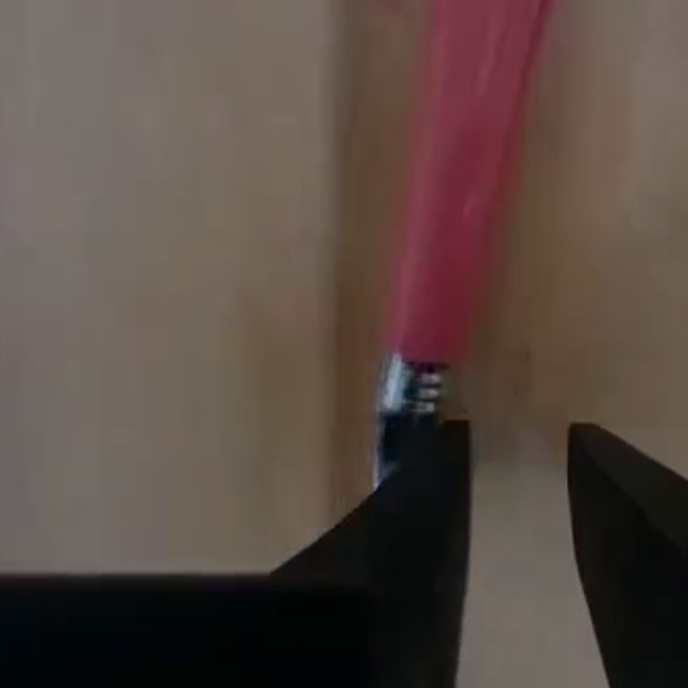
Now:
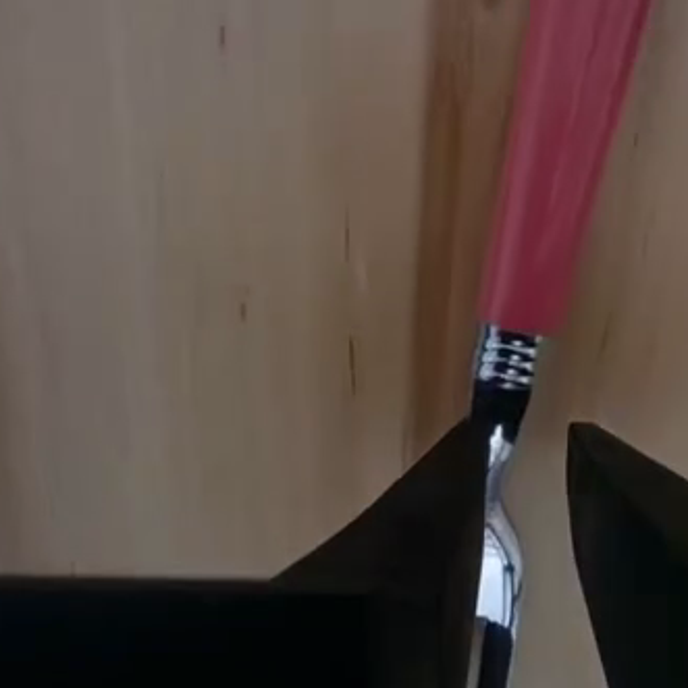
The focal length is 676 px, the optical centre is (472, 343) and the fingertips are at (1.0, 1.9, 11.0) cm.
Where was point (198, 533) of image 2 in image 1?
[117, 547]
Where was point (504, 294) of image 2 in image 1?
[408, 321]
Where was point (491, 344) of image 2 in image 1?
[396, 371]
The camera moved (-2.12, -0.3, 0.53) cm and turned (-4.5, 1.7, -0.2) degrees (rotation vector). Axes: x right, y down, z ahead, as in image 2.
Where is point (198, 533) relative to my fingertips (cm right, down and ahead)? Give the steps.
Match in image 1: (117, 547)
Lens distortion: small
With the camera's turn undone = (117, 547) rotated by (4.5, -1.7, 0.2) degrees = (98, 492)
Parallax in x = 98 - 198 = -100 px
Pixels from centre = 98 - 472 = -374 px
Depth = (focal length × move right - pixels from centre × move ahead) / parallax = (676 × (-2.12) - (-374) × 0.53) / (-100) = (-1433.12 - (-198.22)) / (-100) = -1234.9 / (-100) = 12.3 cm
Right of the camera = (x - centre x) × depth / focal length = (198 - 472) × 12.3 / 676 = -5.0 cm
Down from the camera = (y - centre y) × depth / focal length = (533 - 343) × 12.3 / 676 = 3.5 cm
From the fingertips = (right, down, depth) - fingertips = (-5.0, 3.5, 12.3) - (1.0, 1.9, 11.0) = (-6.0, 1.6, 1.3) cm
Would the fingertips close on that exact spot? no
